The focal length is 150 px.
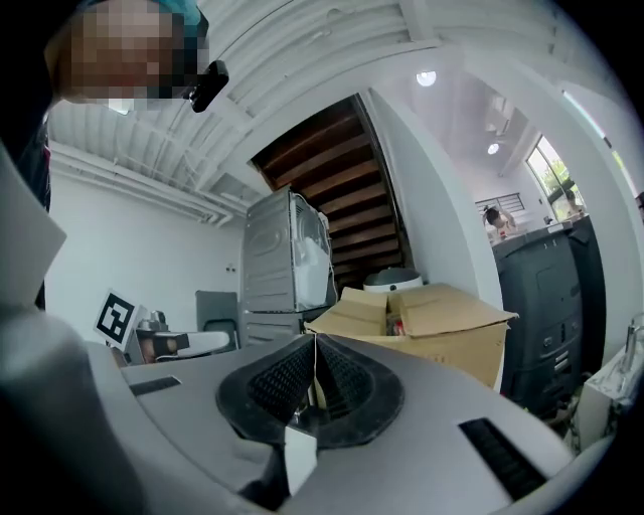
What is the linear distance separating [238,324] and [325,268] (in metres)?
1.807

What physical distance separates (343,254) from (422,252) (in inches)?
45.14

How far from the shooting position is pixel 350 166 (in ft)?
4.838

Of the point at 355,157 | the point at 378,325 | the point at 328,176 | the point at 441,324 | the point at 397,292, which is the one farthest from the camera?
the point at 328,176

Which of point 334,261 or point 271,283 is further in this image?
point 334,261

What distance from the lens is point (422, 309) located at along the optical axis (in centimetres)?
42.0

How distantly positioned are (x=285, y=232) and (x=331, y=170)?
1.053 meters

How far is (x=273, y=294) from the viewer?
2.859 ft

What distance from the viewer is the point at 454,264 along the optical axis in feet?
1.864

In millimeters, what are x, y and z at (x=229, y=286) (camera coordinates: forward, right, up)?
(2239, -1478, -466)

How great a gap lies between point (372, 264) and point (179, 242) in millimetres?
2862

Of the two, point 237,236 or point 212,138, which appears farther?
point 237,236

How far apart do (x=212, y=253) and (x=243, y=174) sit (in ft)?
4.463

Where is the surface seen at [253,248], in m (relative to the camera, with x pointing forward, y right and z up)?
(1.031, -0.483, 0.061)

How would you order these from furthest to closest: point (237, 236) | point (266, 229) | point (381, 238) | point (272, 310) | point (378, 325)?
point (237, 236), point (381, 238), point (266, 229), point (272, 310), point (378, 325)

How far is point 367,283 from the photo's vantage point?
130.1 centimetres

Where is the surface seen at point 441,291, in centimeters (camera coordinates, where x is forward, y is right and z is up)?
(53.2, 50.4, -14.1)

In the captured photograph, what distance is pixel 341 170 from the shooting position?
4.984 ft

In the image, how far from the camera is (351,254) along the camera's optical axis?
221.3cm

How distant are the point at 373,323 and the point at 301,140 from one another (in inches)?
65.32

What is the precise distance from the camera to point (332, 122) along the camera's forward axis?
1.139 meters

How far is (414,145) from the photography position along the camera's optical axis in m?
0.624

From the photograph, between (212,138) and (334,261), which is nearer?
(212,138)
